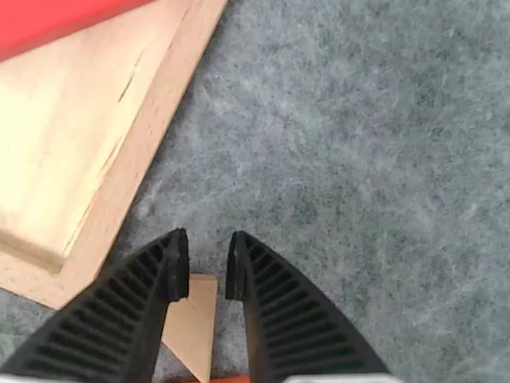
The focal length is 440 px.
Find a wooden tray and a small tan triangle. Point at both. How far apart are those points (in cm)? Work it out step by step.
Wooden tray: at (26, 153), depth: about 13.8 cm
Small tan triangle: at (188, 333), depth: about 14.1 cm
Gap in the image plane: about 7.5 cm
Depth gap = 14.1 - 13.8 = 0.3 cm
Distance = sqrt(gap in the image plane^2 + depth gap^2) = sqrt(7.5^2 + 0.3^2) = 7.5 cm
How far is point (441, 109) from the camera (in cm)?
15.6
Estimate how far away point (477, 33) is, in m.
0.16
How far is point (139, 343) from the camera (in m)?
0.09
